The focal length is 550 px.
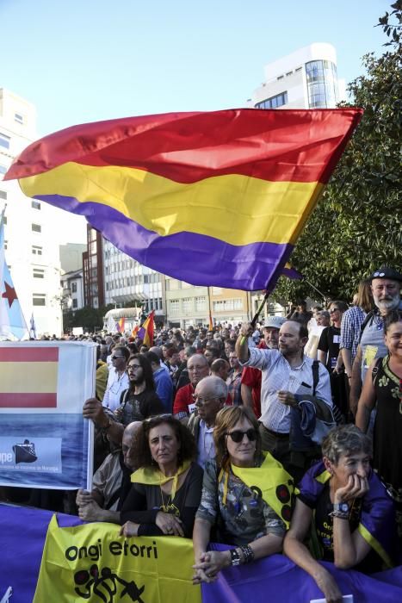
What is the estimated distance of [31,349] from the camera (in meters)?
3.69

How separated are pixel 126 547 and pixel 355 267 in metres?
14.1

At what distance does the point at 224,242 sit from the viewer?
4547 millimetres

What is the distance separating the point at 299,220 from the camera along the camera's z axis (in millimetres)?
4352

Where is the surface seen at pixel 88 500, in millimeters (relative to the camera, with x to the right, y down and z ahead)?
(-721, 1268, 3547)

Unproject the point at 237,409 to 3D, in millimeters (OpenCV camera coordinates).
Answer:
(219, 655, 3363)

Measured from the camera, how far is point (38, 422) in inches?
142

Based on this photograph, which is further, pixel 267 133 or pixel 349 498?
pixel 267 133

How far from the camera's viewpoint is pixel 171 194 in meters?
4.73

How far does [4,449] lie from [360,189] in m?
6.18

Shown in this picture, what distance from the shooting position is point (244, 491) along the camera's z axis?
3096 millimetres

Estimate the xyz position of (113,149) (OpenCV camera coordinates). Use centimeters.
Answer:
(-74, -128, 467)

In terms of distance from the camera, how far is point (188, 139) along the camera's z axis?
185 inches

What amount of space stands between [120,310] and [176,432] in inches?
2852

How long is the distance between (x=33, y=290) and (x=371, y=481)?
62361 millimetres

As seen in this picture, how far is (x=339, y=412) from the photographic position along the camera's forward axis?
19.7ft

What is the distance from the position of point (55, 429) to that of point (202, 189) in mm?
2300

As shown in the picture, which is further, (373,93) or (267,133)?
(373,93)

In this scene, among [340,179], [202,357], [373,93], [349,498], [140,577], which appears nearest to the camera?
[349,498]

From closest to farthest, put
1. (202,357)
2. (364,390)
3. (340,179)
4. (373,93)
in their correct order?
(364,390)
(202,357)
(340,179)
(373,93)

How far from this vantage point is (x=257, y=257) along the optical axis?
175 inches

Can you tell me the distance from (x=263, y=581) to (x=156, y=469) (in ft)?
3.17

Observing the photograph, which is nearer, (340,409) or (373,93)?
(340,409)
